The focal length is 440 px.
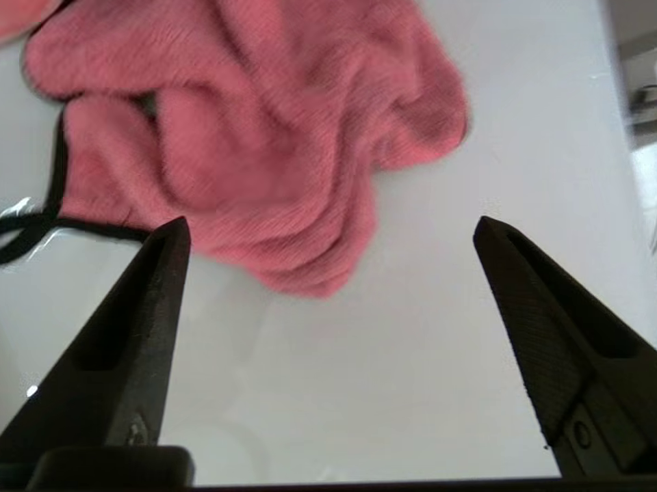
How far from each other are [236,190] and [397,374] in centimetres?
13.5

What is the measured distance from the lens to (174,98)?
0.590ft

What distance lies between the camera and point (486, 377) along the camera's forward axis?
0.842 feet

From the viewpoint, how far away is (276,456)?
236 mm

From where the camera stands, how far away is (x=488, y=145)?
0.242 m

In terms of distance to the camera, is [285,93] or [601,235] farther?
[601,235]

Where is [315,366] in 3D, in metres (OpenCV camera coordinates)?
(-0.007, 0.064, 0.235)

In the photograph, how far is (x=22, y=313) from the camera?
202 millimetres

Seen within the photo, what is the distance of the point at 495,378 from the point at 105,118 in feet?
0.799

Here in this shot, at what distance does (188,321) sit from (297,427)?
8.3 cm

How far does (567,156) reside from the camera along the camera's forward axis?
0.830 feet

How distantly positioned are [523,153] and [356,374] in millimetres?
152

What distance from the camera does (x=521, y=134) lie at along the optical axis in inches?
9.66

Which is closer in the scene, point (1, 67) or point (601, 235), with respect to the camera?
point (1, 67)

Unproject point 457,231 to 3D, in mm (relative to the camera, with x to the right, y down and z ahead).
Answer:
(70, -8, 244)

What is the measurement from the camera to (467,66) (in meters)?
0.236

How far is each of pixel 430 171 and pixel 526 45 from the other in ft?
0.281

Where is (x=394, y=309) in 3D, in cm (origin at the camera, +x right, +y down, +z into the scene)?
(3.5, 3.4, 24.1)

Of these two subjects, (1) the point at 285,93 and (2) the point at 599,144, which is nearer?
(1) the point at 285,93

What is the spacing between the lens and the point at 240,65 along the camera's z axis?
180mm

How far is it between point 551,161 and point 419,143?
89 millimetres
